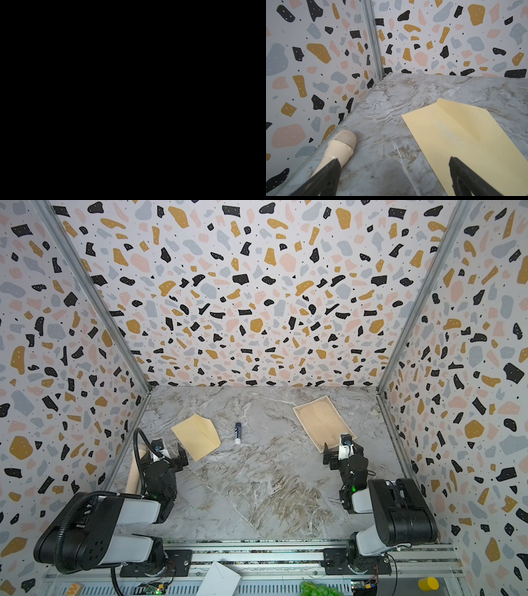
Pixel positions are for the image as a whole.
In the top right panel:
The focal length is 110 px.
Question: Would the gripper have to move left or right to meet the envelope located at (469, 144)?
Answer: right

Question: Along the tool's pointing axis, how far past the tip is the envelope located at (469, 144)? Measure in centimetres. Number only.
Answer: 9.8

